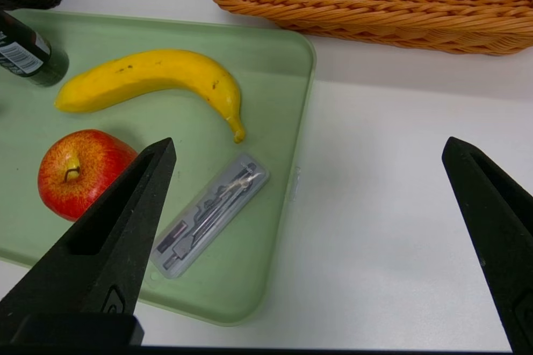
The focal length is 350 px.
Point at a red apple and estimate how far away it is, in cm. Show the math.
Location: (89, 157)
Edge pixels: (44, 203), (109, 135)
Size in the image = √((109 − 44)² + (203 − 135)²) = 94 px
Real size ≈ 7.2 cm
Depth = focal length × real size / size in the image = 350 × 7.2 / 94 = 26.8 cm
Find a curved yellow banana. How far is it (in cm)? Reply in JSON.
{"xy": [152, 71], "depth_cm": 32.2}
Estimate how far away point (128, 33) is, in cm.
38.3
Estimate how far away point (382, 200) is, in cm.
29.2
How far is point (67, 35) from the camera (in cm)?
39.8
